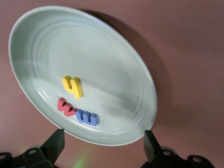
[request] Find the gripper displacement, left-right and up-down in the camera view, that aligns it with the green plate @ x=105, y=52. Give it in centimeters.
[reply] Move 0.2 centimeters right and 9.9 centimeters up to align with the green plate @ x=105, y=52.
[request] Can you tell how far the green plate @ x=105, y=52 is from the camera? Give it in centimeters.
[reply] About 14.8 centimeters from the camera.
